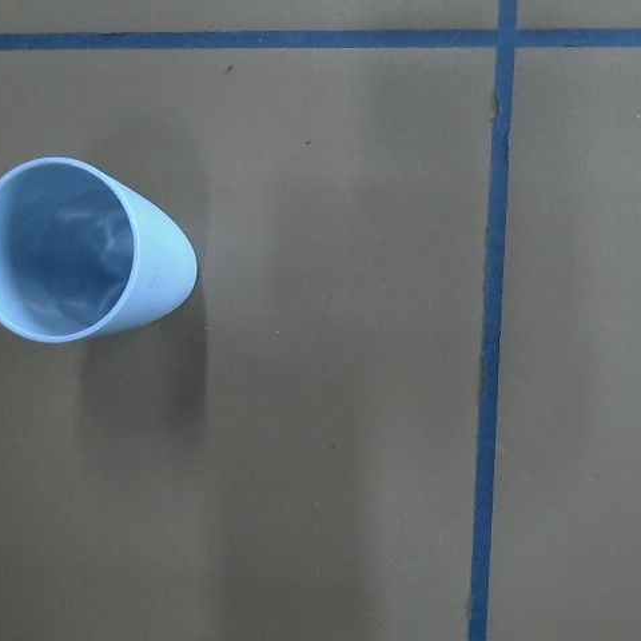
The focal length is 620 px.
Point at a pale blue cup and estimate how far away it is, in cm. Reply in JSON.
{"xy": [78, 259], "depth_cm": 34.0}
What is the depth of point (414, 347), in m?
0.352
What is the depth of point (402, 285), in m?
0.352
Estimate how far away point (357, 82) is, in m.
0.355
